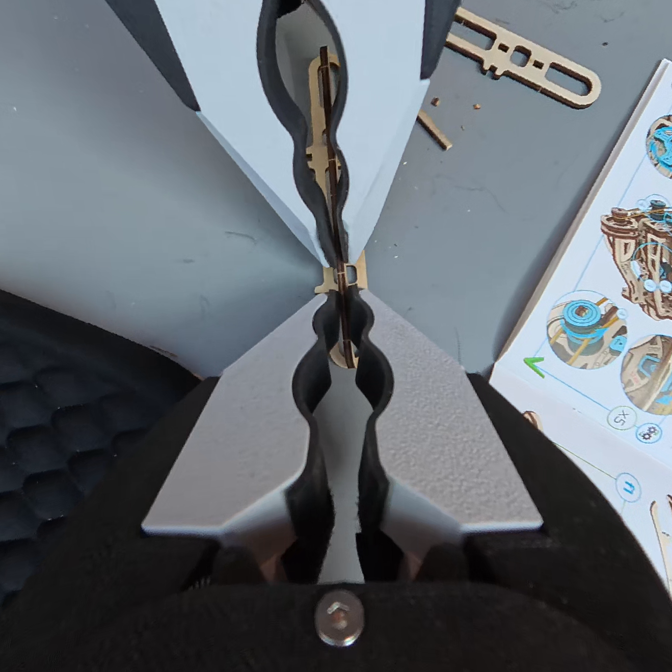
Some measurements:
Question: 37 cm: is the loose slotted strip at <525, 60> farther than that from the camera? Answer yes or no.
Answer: No.

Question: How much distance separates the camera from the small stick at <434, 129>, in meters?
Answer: Approx. 0.166 m.

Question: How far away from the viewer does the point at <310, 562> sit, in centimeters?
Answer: Approx. 15.0 cm.

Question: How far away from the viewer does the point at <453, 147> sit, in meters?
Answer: Approx. 0.169 m.

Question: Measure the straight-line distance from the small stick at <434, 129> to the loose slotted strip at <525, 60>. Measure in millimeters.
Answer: Approx. 54 mm.

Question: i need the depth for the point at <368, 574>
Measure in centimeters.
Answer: Approx. 15.0 cm.

